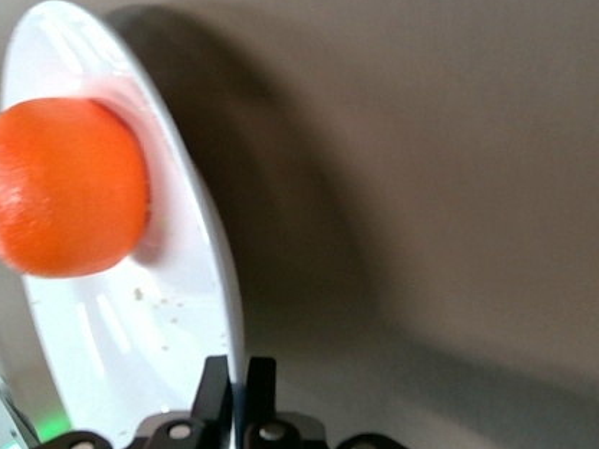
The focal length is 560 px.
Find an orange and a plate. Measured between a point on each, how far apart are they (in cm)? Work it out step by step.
Orange: at (61, 164), depth ≈ 19.3 cm
Plate: at (127, 331), depth ≈ 27.4 cm
Gap in the image plane ≈ 7.9 cm
Depth gap = 27.4 - 19.3 = 8.1 cm
Straight-line distance = √(gap in the image plane² + depth gap²) = √(7.9² + 8.1²) = 11.3 cm
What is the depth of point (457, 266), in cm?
13.9
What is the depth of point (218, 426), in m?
0.126
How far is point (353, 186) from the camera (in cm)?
15.6
